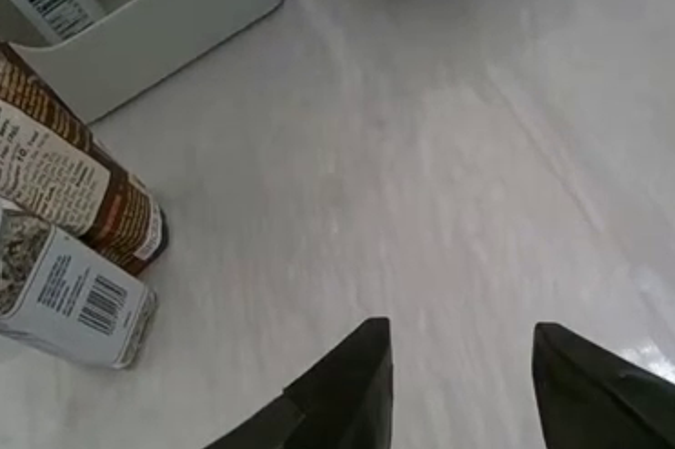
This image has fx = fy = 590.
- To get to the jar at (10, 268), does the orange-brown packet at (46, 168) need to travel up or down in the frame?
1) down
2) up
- 1
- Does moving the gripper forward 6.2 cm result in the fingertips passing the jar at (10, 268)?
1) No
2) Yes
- 1
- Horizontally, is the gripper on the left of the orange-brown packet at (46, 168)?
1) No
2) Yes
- 1
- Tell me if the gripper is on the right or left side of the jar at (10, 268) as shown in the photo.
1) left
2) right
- 2
